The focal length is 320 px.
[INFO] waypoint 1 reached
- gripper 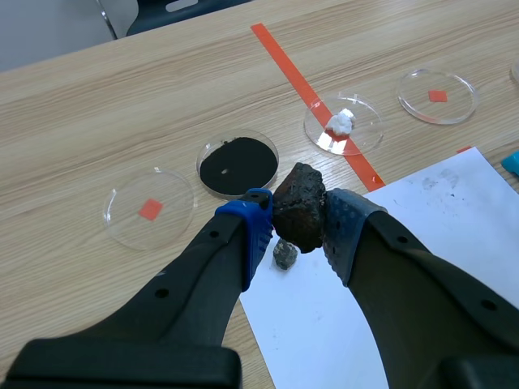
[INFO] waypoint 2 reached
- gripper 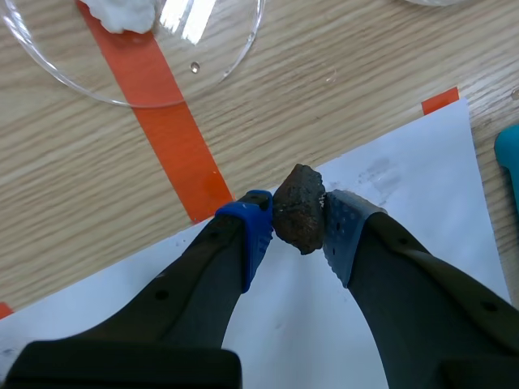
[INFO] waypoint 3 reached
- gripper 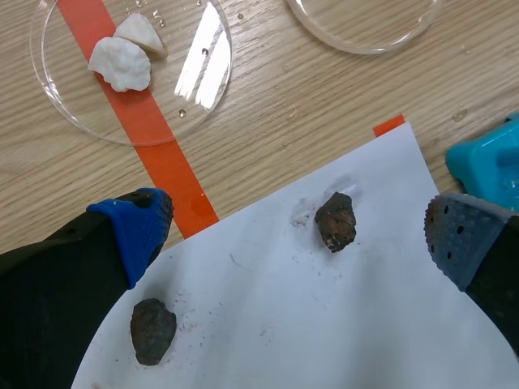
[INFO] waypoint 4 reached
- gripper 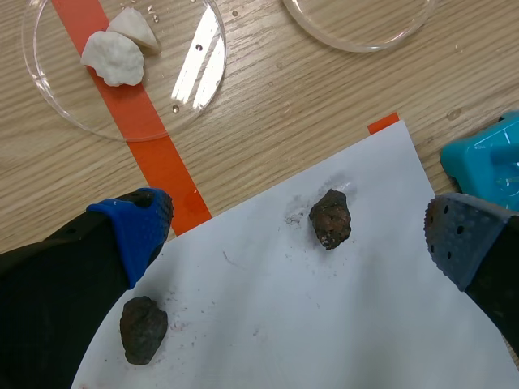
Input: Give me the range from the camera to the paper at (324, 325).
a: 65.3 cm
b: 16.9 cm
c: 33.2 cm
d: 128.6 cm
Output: b
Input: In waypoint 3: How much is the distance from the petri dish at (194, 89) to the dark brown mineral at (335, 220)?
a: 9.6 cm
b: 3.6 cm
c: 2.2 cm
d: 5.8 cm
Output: a
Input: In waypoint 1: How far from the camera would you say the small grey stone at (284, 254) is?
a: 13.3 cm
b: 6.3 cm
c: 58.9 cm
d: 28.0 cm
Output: d
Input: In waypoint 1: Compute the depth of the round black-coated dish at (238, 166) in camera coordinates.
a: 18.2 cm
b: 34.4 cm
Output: b
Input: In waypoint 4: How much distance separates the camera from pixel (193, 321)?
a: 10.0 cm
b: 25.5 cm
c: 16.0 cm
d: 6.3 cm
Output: c
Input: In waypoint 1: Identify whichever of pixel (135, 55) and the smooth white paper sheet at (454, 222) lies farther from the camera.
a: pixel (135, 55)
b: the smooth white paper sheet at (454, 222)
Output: a
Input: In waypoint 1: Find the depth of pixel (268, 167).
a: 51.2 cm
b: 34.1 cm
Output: b
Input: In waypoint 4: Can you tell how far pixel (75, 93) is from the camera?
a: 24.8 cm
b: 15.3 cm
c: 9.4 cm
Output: b
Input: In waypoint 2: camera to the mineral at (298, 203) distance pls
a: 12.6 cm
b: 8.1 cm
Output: a
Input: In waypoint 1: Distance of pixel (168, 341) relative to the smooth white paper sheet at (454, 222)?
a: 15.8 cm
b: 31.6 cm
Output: b
